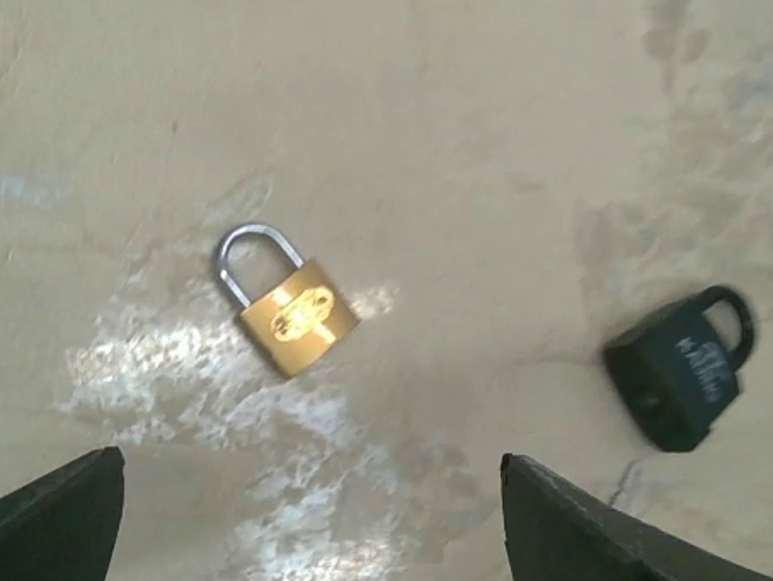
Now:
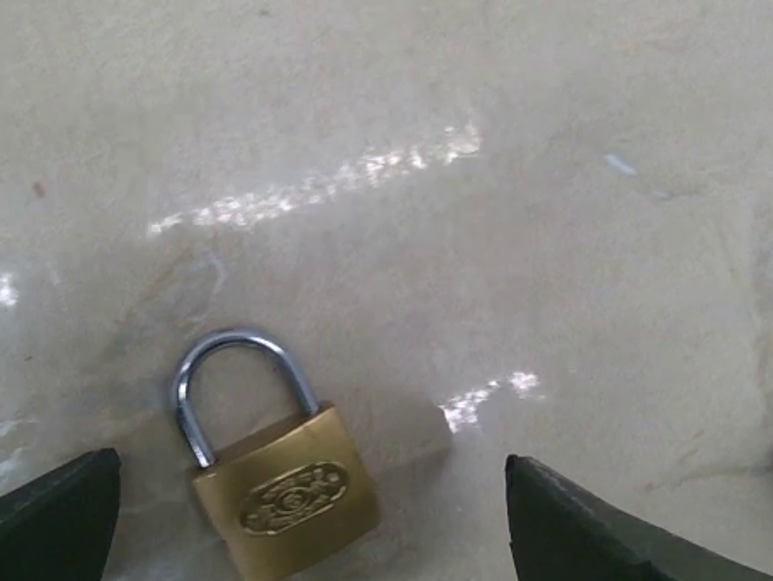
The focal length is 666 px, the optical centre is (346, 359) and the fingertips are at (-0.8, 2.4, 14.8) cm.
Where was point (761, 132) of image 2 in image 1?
[574, 161]
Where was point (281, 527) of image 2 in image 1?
[295, 333]
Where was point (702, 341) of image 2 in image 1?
[548, 275]
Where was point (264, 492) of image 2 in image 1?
[284, 310]
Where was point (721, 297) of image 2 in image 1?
[557, 251]
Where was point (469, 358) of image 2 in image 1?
[407, 263]
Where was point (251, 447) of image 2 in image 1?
[270, 290]
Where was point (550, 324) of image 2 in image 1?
[456, 250]
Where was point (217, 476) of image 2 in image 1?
[253, 308]
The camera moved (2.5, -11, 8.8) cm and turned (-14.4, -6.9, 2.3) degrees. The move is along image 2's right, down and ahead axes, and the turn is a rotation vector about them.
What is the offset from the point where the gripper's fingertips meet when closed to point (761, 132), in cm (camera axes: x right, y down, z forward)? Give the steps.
Same point in image 1: (574, 161)
Lens distortion: small
With the camera's turn undone = (574, 161) rotated by (14.4, 6.9, -2.3) degrees = (690, -71)
Shift in y = -71 - 132 = -203 px
Pixels from centre = -71 - 359 = -430 px
Depth = (focal length × move down - pixels from centre × move ahead) / shift = (666 × (-11) - (-430) × 8.8) / (-203) = (-7326 - (-3784)) / (-203) = -3542 / (-203) = 17.4 cm
Right of the camera ≈ 11.0 cm
Down from the camera ≈ -6.1 cm
From the fingertips = (right, down, depth) - fingertips = (11.0, -6.1, 17.4) - (-0.8, 2.4, 14.8) = (11.8, -8.5, 2.6) cm
Would closing now pinch that exact spot? no
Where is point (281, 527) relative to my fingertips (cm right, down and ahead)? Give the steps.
Same point in image 1: (295, 333)
Lens distortion: small
With the camera's turn undone = (295, 333) rotated by (14.4, 6.9, -2.3) degrees = (371, 161)
Shift in y = 161 - 527 = -366 px
Pixels from centre = 161 - 359 = -198 px
Depth = (focal length × move down - pixels from centre × move ahead) / shift = (666 × (-11) - (-198) × 8.8) / (-366) = (-7326 - (-1742.4)) / (-366) = -5583.6 / (-366) = 15.3 cm
Right of the camera = (x - centre x) × depth / focal length = (281 - 346) × 15.3 / 666 = -1.5 cm
Down from the camera = (y - centre y) × depth / focal length = (527 - 359) × 15.3 / 666 = 3.9 cm
From the fingertips = (right, down, depth) - fingertips = (-1.5, 3.9, 15.3) - (-0.8, 2.4, 14.8) = (-0.7, 1.5, 0.5) cm
Would closing now pinch that exact spot? maybe
